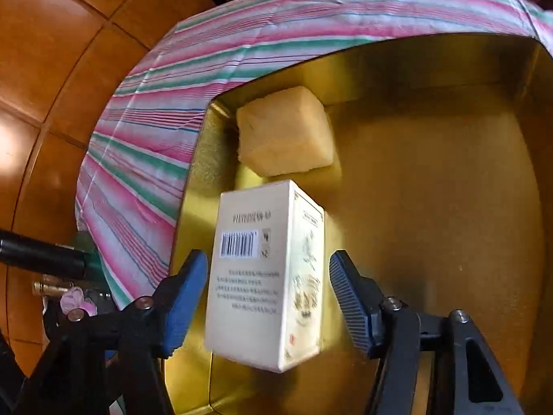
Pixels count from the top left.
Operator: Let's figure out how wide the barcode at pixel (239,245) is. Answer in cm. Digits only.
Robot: 1.4
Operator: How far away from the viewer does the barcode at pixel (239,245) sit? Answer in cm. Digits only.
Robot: 12.3
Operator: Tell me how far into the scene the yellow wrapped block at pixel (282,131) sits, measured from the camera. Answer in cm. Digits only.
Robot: 15.9
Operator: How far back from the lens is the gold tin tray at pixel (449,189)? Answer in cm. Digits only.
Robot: 12.4
